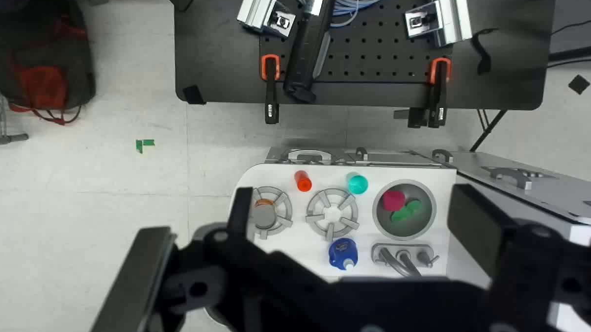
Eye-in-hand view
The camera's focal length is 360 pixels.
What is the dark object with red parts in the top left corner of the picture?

It looks like a black and red backpack lying on the floor.

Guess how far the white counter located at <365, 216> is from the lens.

94 cm

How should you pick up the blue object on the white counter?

Close your gripper gently around its sides and lift it straight up, keeping clear of the burner and faucet beside it.

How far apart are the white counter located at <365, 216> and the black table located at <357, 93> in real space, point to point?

43 cm

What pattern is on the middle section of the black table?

It has a regular grid of small round holes.

